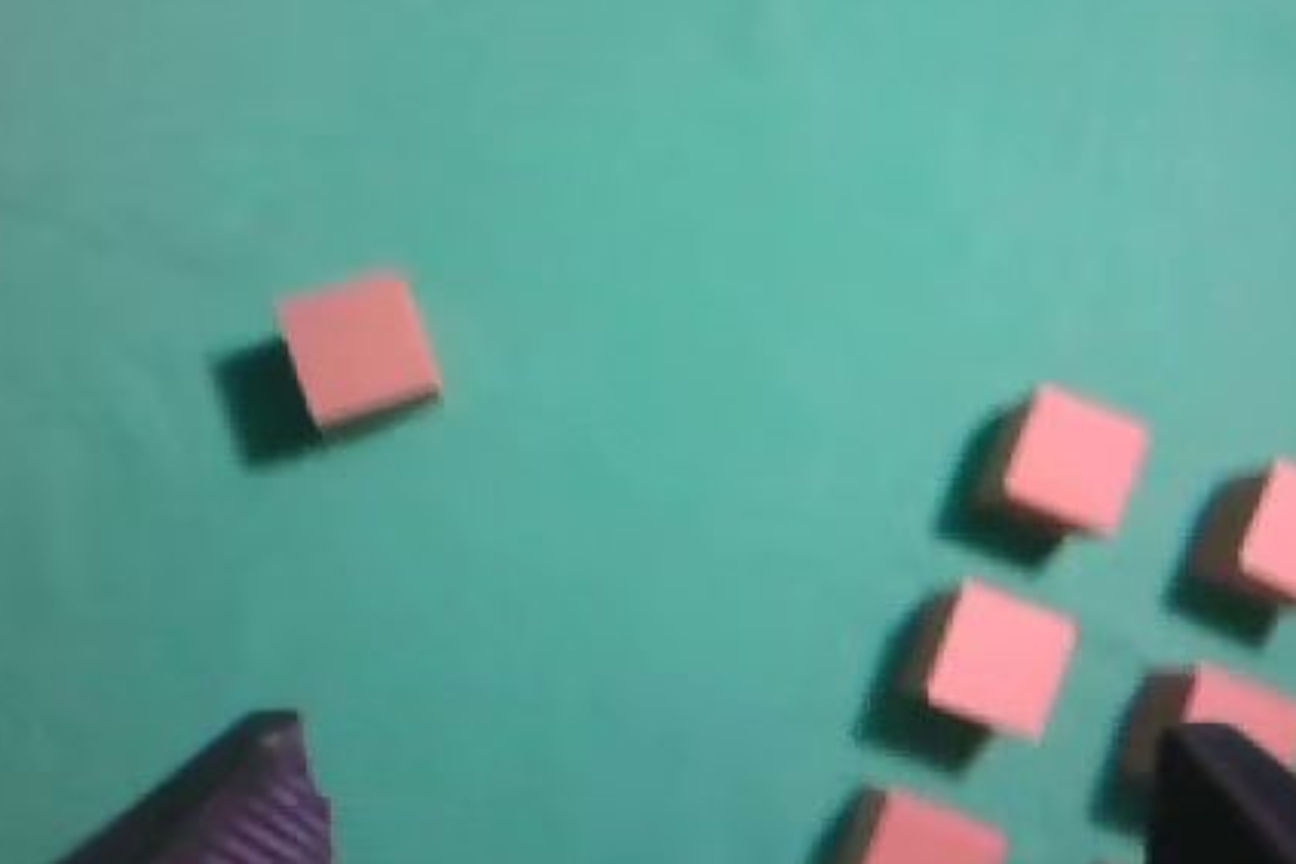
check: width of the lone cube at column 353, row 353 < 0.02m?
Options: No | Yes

No

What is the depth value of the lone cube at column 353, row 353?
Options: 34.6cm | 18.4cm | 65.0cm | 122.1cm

34.6cm

